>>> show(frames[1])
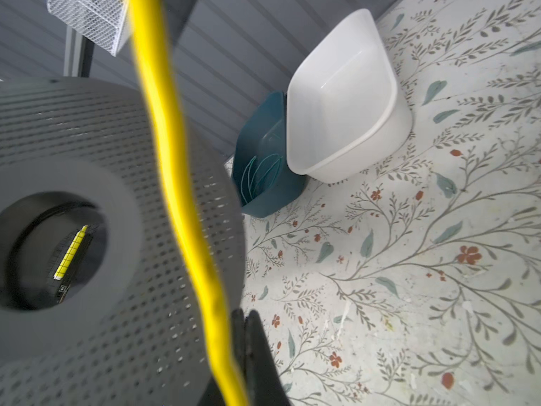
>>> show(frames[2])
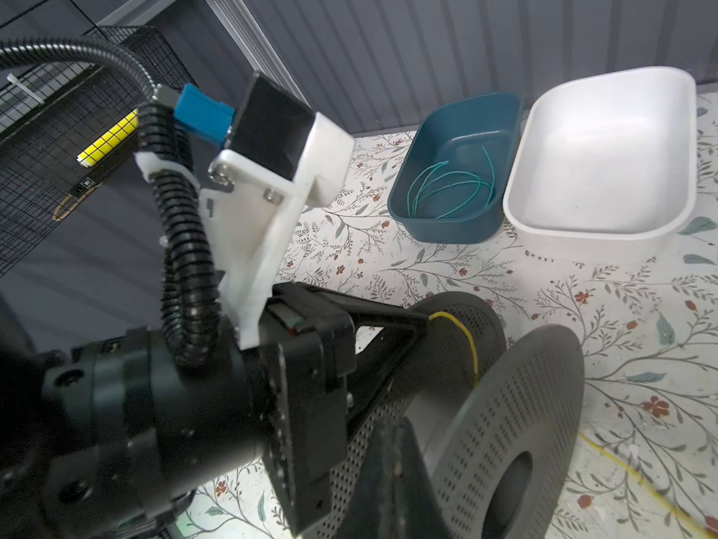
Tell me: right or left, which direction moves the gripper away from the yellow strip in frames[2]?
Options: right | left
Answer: left
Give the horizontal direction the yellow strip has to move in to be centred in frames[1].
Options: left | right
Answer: right
